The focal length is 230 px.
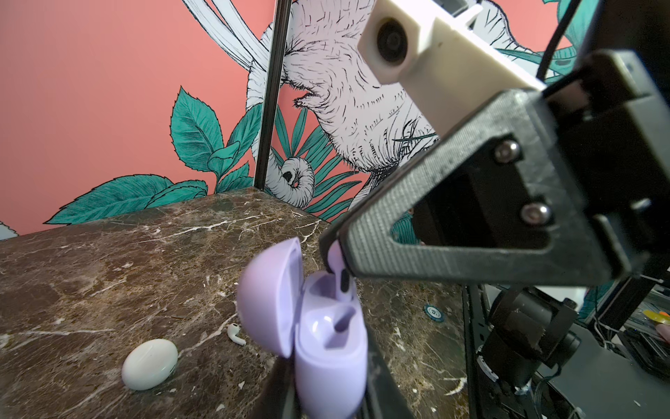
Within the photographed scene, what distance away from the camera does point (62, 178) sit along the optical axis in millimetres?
447

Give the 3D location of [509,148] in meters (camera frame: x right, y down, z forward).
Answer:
(0.062, -0.017, 0.080)

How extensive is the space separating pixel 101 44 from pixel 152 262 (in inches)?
15.41

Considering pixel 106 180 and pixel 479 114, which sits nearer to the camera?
pixel 479 114

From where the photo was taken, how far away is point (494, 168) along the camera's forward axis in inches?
3.34

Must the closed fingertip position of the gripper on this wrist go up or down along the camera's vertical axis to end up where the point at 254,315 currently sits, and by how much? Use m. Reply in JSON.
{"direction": "up", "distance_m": 0.022}

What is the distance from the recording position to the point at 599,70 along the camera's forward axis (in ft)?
0.25

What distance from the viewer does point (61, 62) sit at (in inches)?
15.81

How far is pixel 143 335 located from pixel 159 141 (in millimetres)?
445

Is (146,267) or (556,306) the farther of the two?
(146,267)

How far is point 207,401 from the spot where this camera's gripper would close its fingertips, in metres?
0.25

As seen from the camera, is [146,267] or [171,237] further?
[171,237]

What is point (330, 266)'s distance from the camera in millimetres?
84

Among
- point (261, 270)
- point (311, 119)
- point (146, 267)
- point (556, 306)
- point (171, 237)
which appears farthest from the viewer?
point (311, 119)

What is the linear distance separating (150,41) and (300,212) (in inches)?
20.33

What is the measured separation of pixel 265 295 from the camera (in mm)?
65

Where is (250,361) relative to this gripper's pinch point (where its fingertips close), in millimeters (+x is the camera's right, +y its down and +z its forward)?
(-99, 140, 207)

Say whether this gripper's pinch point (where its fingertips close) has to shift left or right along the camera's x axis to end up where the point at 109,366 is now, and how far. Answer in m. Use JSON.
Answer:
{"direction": "left", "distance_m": 0.241}

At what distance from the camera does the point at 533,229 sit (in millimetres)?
78

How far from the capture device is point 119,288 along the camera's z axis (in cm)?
34.9

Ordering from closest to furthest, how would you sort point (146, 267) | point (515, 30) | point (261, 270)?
point (261, 270), point (146, 267), point (515, 30)

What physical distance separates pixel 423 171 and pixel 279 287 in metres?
0.06

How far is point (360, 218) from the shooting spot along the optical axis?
74 millimetres

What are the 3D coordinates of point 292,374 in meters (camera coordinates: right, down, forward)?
(-0.011, 0.049, 0.071)

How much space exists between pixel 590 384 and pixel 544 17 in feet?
2.16

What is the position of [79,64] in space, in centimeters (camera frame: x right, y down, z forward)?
(-44.7, -23.1, 42.1)

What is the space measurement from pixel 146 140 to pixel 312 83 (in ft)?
1.59
